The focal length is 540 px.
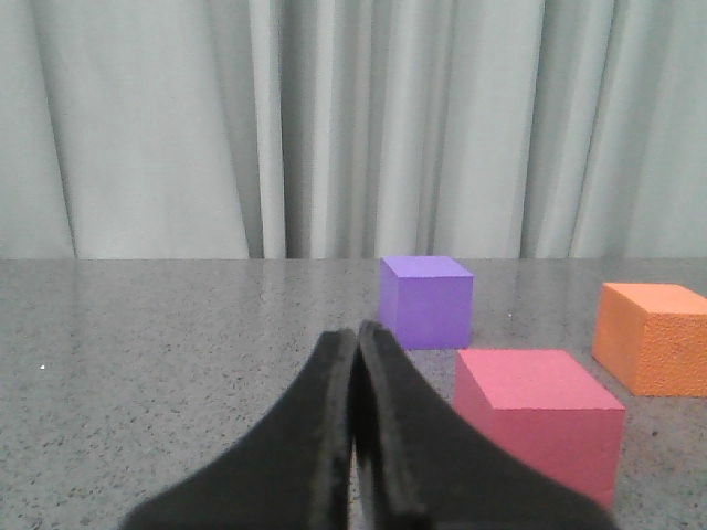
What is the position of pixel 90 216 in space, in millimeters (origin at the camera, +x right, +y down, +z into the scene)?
(-310, -27, 639)

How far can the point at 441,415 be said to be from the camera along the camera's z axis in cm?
8.1

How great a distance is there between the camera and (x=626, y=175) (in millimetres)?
723

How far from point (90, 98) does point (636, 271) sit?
67.5 cm

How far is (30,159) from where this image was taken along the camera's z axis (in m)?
0.61

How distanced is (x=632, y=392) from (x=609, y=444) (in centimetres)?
15.4

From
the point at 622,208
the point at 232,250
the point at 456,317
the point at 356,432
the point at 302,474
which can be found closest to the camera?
the point at 302,474

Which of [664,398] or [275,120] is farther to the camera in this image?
[275,120]

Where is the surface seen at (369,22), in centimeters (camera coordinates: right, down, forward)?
(1.8, -26.0, 65.0)

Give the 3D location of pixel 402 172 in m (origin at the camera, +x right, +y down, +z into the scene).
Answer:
(0.059, -0.083, 0.665)

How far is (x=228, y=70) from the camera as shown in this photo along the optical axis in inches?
24.67

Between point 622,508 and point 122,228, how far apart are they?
57.4 cm

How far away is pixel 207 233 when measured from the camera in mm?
652

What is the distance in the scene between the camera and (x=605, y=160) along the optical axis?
2.291 ft

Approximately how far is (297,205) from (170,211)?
15.1 cm

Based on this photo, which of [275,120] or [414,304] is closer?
[414,304]

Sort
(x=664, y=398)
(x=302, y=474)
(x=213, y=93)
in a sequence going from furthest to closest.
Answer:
(x=213, y=93) → (x=664, y=398) → (x=302, y=474)

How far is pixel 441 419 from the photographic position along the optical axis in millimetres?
80

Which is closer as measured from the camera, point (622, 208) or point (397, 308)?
point (397, 308)

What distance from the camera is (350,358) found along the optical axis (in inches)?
4.17

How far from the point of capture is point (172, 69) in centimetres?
60.6

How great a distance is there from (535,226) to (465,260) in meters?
0.11

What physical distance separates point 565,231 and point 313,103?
369 mm
